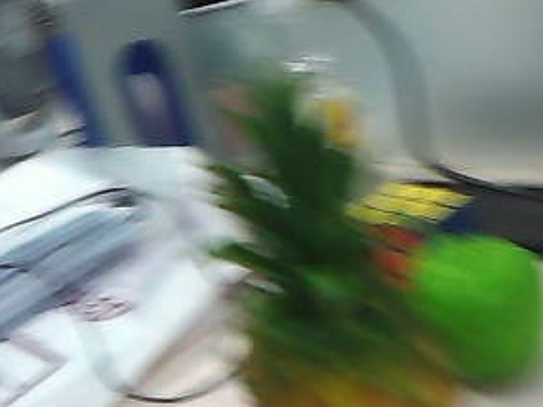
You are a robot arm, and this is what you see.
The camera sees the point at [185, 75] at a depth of 90.6 cm.
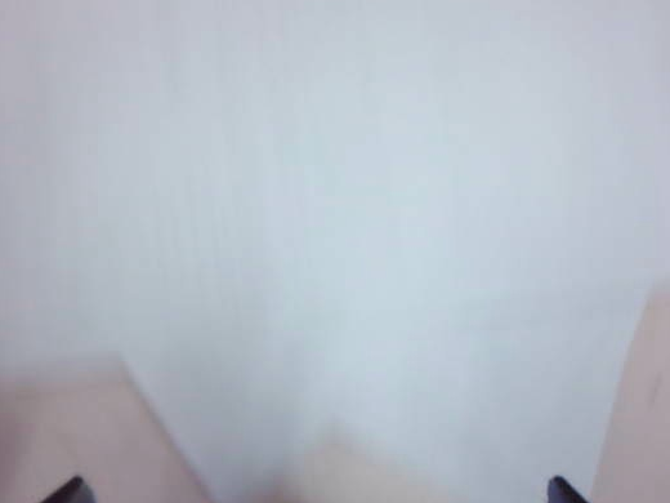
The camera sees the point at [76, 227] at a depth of 19.0 cm.
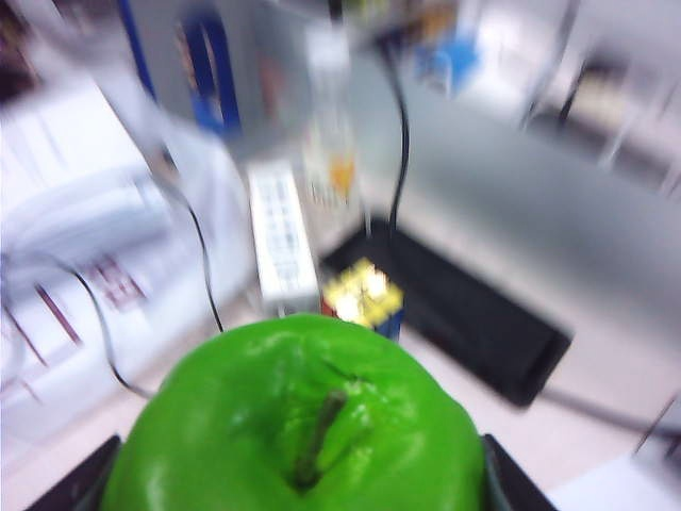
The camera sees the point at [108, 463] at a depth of 8.5 cm.
